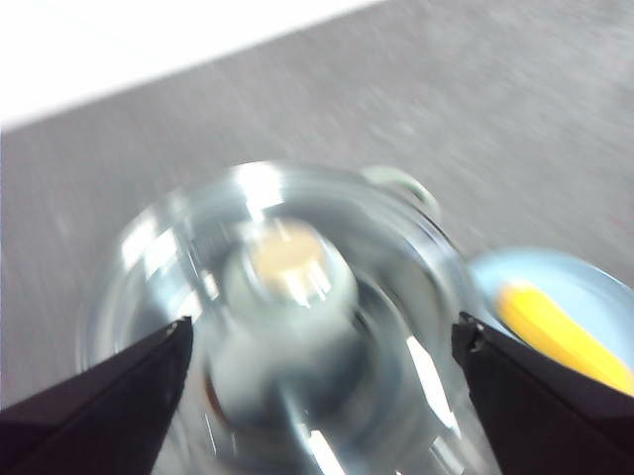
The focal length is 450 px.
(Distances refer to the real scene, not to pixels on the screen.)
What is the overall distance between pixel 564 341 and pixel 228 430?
0.929 ft

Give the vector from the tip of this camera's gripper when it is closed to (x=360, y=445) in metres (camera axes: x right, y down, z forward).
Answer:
(0.025, 0.117, 0.178)

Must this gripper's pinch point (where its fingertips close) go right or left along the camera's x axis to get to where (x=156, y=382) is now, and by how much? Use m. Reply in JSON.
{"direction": "left", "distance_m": 0.039}

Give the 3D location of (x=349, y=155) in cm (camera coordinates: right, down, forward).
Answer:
(3.0, -10.0, 54.4)

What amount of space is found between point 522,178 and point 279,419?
0.39m

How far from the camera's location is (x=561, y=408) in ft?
0.28

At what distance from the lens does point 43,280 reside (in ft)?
1.44

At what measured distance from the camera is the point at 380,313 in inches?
14.62

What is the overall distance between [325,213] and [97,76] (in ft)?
1.41

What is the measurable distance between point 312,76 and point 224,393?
454 mm

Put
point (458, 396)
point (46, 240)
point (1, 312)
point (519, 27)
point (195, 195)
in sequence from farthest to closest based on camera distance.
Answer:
1. point (519, 27)
2. point (46, 240)
3. point (1, 312)
4. point (195, 195)
5. point (458, 396)

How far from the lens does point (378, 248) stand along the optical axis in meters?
0.35

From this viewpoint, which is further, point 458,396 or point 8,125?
point 8,125

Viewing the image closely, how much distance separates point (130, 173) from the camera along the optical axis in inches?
20.35

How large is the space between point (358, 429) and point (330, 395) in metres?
0.03

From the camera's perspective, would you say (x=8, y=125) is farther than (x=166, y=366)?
Yes

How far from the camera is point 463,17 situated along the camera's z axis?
72.9 cm

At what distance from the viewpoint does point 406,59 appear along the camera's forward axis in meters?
0.66

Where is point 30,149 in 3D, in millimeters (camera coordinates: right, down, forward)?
(-350, -105, 538)

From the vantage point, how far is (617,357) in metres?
0.40

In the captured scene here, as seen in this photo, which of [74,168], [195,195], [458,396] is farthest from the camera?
[74,168]

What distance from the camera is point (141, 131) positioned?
559 mm

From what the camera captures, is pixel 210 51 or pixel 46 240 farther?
pixel 210 51

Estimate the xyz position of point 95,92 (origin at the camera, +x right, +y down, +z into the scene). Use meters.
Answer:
(-0.304, -0.194, 0.601)

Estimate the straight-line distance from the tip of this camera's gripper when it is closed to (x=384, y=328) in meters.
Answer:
0.24

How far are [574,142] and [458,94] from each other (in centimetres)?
15.9

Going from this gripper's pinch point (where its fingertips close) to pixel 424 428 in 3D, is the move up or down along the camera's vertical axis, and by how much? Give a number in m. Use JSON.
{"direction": "down", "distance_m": 0.090}
